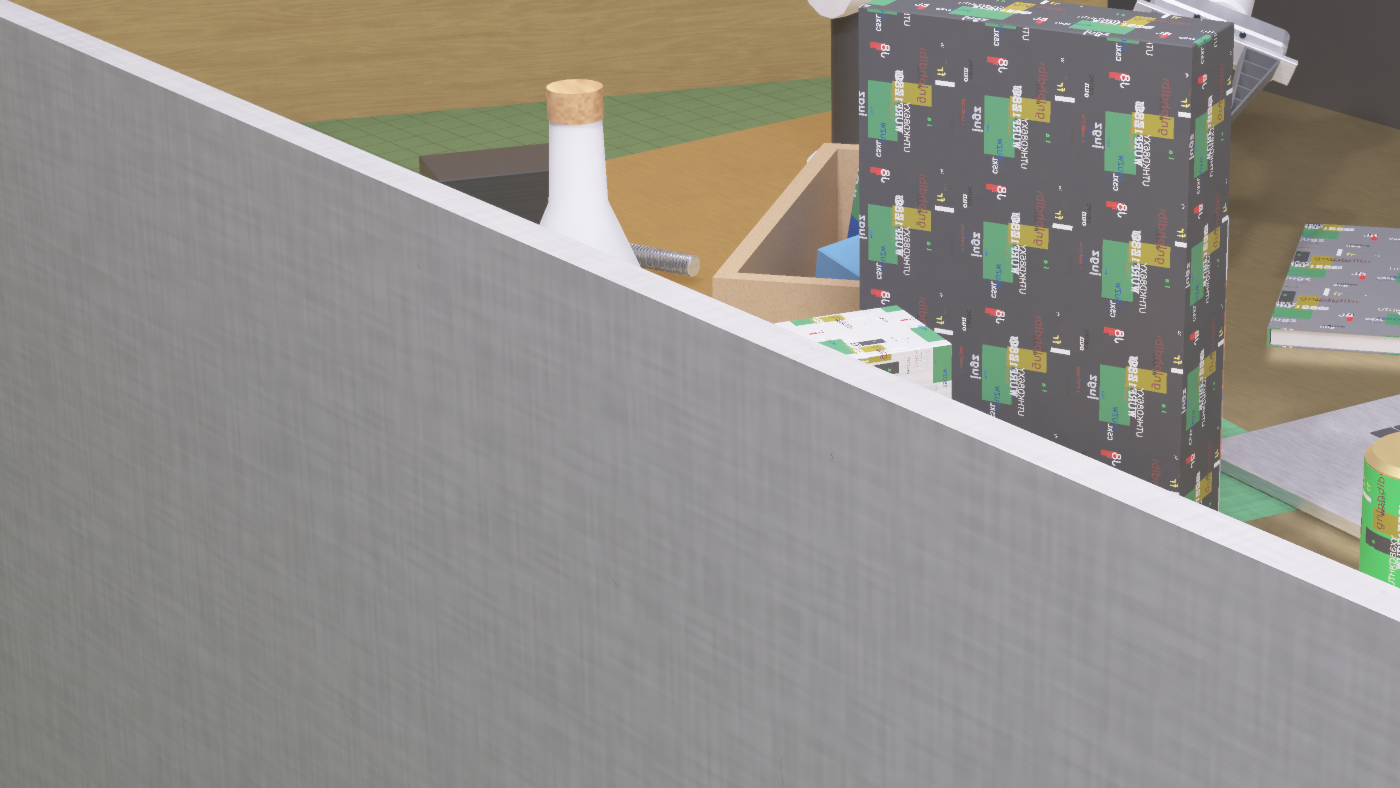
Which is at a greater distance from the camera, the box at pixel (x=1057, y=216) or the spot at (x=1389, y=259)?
The spot at (x=1389, y=259).

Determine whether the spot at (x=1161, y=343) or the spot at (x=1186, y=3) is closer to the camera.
The spot at (x=1161, y=343).

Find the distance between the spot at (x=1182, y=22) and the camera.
About 1.89 metres.

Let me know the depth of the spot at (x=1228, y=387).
About 2.27 metres.

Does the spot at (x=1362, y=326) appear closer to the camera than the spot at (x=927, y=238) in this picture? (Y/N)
N.

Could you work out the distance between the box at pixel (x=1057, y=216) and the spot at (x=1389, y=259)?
About 0.62 metres.

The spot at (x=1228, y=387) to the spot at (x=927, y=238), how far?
About 0.38 metres.

